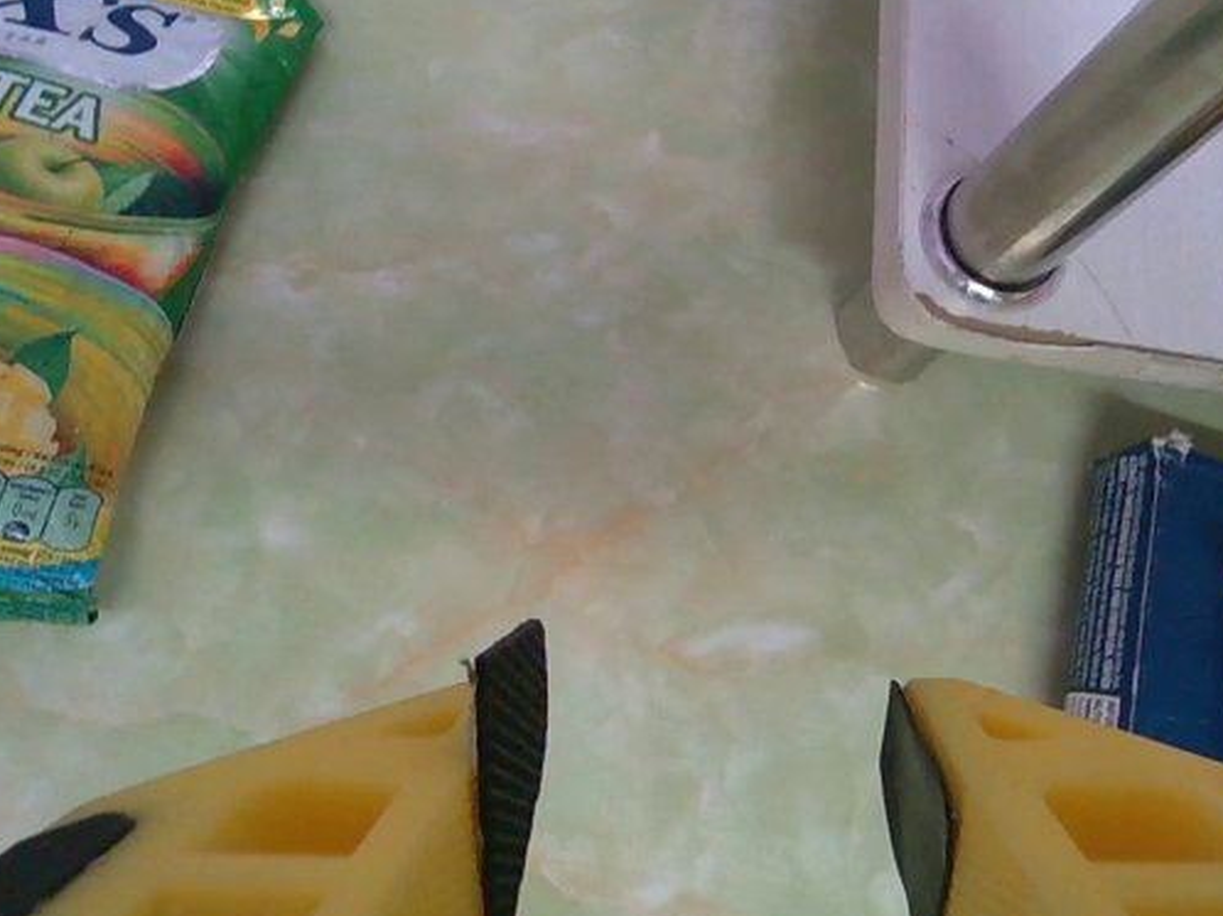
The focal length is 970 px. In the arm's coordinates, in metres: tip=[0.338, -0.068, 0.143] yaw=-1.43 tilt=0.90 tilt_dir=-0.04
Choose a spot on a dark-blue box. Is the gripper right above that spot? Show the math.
Dark-blue box: pixel (1180, 516)
Going straight down, the gripper lands at: (589, 701)
Offset right in the image ≈ 0.132 m
Offset up in the image ≈ 0.042 m
Image right, in the arm's axes = (cos(yaw), sin(yaw)) = (cos(-1.43), sin(-1.43)) = (0.140, -0.990)
Image up, in the arm's axes = (-sin(yaw), cos(yaw)) = (0.990, 0.140)
Move = offset right * image right + offset up * image up = 0.132 * (0.140, -0.990) + 0.042 * (0.990, 0.140) = (0.060, -0.125) m
Target = tip + move = (0.338, -0.068) + (0.060, -0.125) = (0.398, -0.193) m
Length of the move = sqrt(0.060^2 + (-0.125)^2) = 0.139 m
Lined up (within 0.02 m)? 0.139 >= 0.02, so no
